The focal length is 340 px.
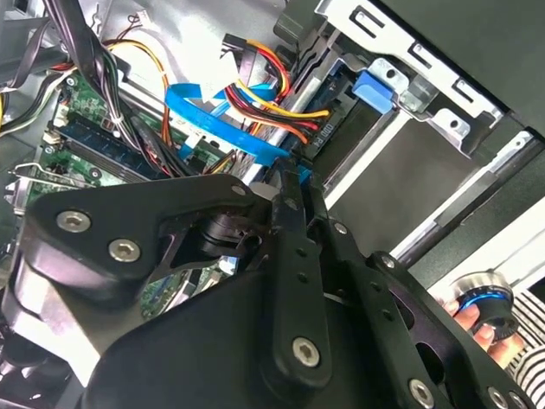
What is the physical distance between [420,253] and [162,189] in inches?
5.00

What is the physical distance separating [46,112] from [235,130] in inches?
9.17

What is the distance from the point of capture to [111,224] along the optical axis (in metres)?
0.07

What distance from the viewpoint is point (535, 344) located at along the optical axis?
563mm

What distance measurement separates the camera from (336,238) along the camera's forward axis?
0.400 ft

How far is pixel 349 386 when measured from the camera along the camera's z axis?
68 millimetres

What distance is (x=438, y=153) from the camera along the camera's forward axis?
204 millimetres

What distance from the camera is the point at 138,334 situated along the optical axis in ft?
0.19

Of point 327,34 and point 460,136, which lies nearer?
point 460,136

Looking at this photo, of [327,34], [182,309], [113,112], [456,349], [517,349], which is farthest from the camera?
[517,349]

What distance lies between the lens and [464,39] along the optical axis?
11.4cm

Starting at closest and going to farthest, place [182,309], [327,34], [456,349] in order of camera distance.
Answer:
[182,309], [456,349], [327,34]

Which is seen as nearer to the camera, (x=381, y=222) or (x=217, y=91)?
(x=217, y=91)

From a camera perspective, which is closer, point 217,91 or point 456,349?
point 456,349

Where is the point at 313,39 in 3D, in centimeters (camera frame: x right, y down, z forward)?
(2.8, -11.4, 23.6)

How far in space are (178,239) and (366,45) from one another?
0.09m

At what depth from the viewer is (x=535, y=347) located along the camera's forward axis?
0.56 meters

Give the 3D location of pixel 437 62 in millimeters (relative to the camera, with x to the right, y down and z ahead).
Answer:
(59, -51, 122)

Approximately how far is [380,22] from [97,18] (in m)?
0.19

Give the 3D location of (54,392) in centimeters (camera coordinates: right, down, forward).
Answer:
(-19.5, 16.8, 30.3)

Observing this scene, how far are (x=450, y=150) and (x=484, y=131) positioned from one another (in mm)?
59

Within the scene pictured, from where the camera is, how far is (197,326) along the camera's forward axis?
65 millimetres

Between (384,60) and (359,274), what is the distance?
86 mm
